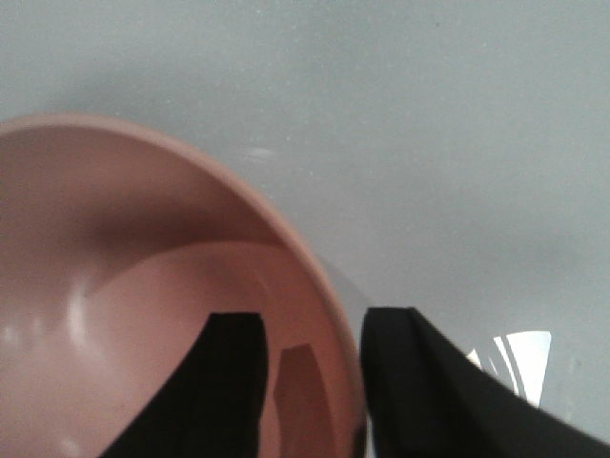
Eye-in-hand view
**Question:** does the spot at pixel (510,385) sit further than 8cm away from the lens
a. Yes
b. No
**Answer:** a

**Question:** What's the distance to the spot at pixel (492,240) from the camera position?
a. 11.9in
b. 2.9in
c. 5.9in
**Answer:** c

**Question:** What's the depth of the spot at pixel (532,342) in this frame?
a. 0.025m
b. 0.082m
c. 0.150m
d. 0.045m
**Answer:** c

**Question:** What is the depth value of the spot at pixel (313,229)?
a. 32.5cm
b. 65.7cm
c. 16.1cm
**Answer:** c

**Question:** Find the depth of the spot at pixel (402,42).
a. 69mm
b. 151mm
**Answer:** b

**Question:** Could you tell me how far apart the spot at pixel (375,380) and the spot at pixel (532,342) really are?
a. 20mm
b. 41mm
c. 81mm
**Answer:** c

